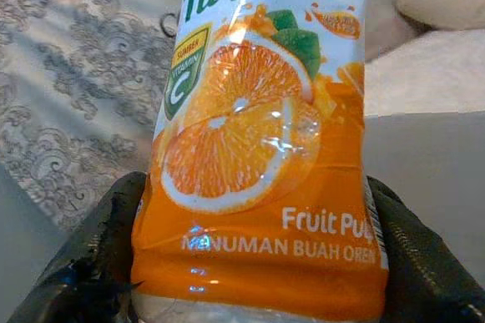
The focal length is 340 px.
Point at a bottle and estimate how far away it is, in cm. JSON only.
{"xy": [260, 253], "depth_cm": 5.8}
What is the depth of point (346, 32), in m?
0.075
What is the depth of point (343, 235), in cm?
6.1
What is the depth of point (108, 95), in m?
0.742
